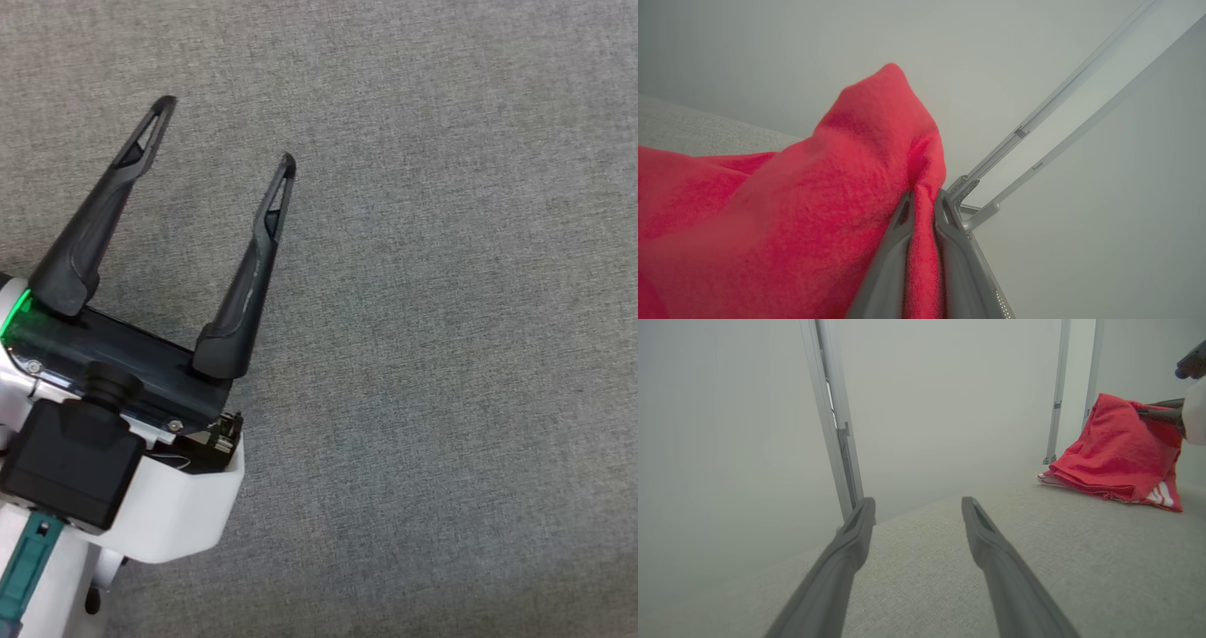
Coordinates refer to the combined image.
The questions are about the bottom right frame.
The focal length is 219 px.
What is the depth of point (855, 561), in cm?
7.7
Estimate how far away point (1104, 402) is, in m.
0.36
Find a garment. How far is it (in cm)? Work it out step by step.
Position in the image: (1113, 452)
Opposite edges: (1108, 499), (1130, 401)
Size in pixels = sqrt((1130 - 1108)**2 + (499 - 401)**2) = 100 px
Real size ~ 16.0 cm
Distance from the camera = focal length * real size / size in pixels = 219 * 16.0 / 100 = 35.0 cm
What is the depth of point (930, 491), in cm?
74.8
